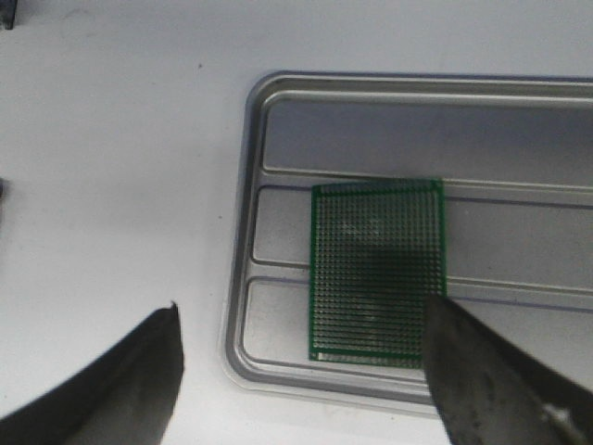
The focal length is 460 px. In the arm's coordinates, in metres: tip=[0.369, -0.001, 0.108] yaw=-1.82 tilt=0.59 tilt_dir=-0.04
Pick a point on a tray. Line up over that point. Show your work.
Tray: pixel (507, 143)
Where the gripper would land: (333, 325)
Error right in the image ~ 0.084 m
Error up in the image ~ 0.081 m
Image right, in the arm's axes = (cos(yaw), sin(yaw)) = (cos(-1.82), sin(-1.82)) = (-0.247, -0.969)
Image up, in the arm's axes = (-sin(yaw), cos(yaw)) = (0.969, -0.247)
Move = error right * image right + error up * image up = 0.084 * (-0.247, -0.969) + 0.081 * (0.969, -0.247) = (0.058, -0.101) m
Goal = tip + move = (0.369, -0.001) + (0.058, -0.101) = (0.427, -0.102) m
Length of the move = sqrt(0.058**2 + (-0.101)**2) = 0.116 m
Lined up before the move (within 0.02 m)? 0.116 >= 0.02, so no
